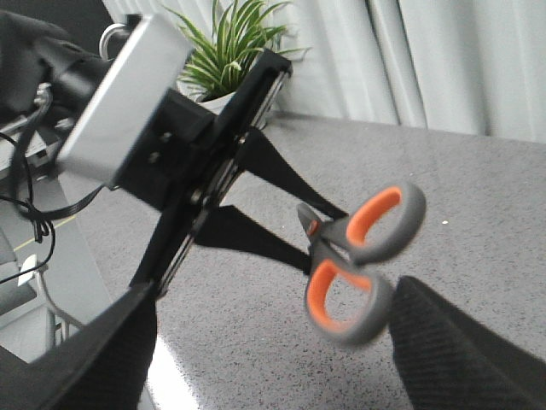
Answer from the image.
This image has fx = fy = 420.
forward gripper travel left to the scissors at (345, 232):
0.092 m
the scissors L/R of the gripper:
right
